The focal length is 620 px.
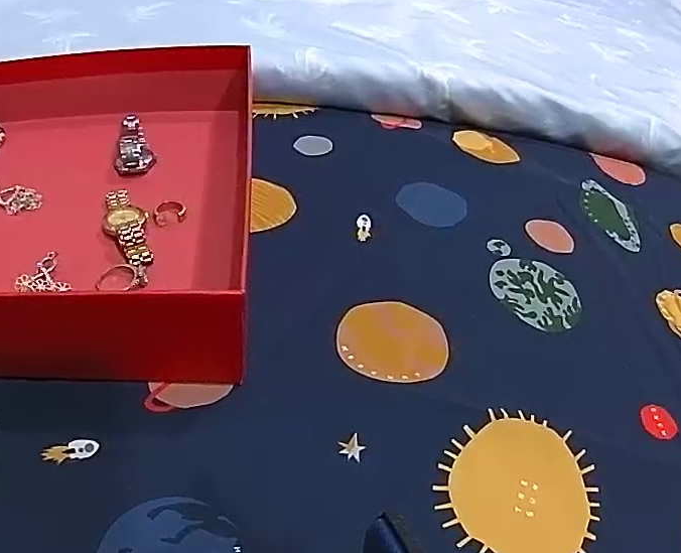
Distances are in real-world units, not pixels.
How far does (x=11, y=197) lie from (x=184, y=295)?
0.603 feet

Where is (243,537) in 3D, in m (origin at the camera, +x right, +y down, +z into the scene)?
(-0.031, 0.089, 0.199)

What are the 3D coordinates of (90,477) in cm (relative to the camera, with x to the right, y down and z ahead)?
(-8.9, 7.3, 20.5)

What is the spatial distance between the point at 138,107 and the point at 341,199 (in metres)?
0.164

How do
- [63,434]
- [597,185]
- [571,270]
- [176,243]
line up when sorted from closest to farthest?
1. [63,434]
2. [176,243]
3. [571,270]
4. [597,185]

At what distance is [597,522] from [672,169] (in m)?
0.337

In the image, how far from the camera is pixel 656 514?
22.6 centimetres

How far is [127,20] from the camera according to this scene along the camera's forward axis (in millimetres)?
451

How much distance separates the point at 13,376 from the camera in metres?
0.230

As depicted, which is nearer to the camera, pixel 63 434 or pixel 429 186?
pixel 63 434

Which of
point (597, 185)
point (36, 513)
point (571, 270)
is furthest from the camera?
point (597, 185)

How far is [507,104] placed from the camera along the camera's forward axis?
0.427 m

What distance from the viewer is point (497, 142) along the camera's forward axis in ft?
1.393

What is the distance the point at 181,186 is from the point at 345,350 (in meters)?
0.146

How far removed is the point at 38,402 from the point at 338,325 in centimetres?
13.3

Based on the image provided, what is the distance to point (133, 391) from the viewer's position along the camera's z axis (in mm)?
235

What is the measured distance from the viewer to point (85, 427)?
0.220 metres

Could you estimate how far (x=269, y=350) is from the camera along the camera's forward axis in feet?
0.858

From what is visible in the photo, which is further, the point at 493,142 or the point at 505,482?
the point at 493,142

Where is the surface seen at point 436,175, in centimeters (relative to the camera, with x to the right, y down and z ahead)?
(6.1, -6.3, 38.4)

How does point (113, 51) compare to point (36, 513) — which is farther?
point (113, 51)

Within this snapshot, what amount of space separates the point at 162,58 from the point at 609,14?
1.915 ft

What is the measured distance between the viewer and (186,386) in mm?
240
